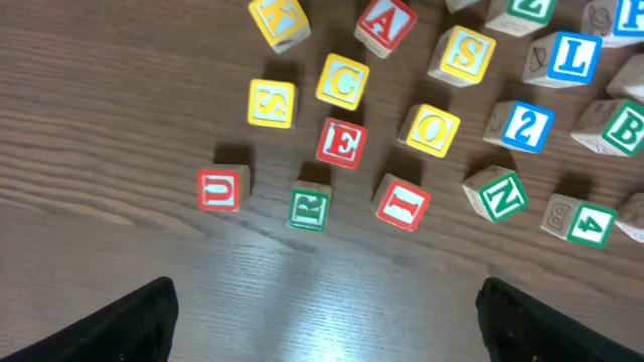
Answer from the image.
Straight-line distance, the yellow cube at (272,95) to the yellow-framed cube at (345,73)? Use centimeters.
roughly 5.1 centimeters
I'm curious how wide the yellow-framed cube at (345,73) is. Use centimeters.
roughly 2.9 centimeters
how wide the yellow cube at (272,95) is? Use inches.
roughly 1.3 inches
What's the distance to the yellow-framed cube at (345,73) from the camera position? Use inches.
roughly 8.6 inches
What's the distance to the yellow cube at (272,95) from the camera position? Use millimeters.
roughly 222 millimeters
